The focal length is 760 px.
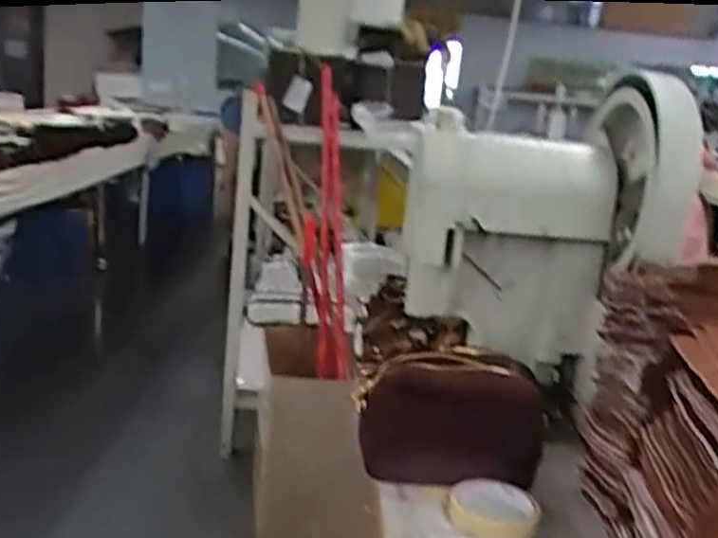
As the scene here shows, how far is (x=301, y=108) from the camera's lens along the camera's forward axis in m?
2.402

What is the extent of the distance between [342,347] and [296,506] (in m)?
0.473

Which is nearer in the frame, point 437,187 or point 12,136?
point 437,187

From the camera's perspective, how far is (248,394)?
7.025 feet

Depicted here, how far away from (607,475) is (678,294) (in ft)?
0.661

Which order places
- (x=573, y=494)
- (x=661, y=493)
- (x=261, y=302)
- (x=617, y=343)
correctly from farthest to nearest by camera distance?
(x=261, y=302), (x=573, y=494), (x=617, y=343), (x=661, y=493)

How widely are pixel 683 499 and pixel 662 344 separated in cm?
14.3

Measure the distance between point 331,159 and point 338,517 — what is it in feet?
3.102

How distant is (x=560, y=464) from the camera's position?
90.9 centimetres

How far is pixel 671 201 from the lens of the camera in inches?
33.90

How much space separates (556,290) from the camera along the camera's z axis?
985mm

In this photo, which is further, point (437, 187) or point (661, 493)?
point (437, 187)

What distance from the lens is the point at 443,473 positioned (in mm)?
861

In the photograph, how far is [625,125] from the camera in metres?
0.988

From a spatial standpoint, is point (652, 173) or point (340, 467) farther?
point (340, 467)

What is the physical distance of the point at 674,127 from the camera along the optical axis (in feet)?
2.784

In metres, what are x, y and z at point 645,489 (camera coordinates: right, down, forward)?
(0.252, 0.194, 0.675)

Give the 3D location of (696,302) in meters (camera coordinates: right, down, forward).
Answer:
(0.301, 0.030, 0.685)

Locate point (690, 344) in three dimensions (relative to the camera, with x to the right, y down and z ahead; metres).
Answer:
(0.276, 0.063, 0.639)

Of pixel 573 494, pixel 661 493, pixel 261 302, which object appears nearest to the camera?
pixel 661 493

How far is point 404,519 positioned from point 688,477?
0.885 ft

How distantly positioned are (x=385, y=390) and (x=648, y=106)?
43.2cm

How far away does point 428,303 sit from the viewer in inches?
38.24
